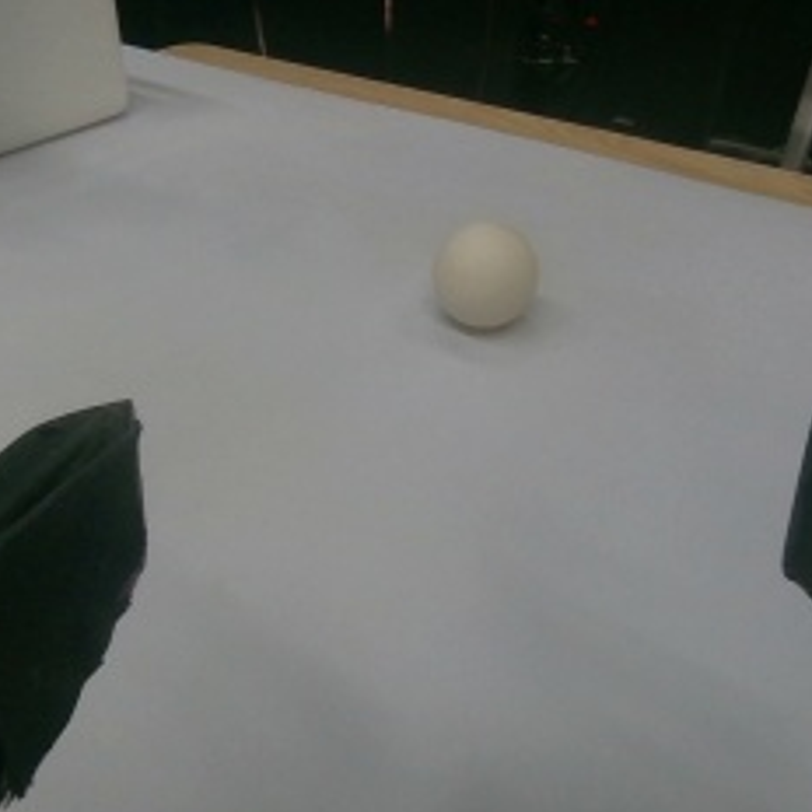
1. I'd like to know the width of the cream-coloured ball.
3.7cm.
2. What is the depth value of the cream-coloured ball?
27.3cm.
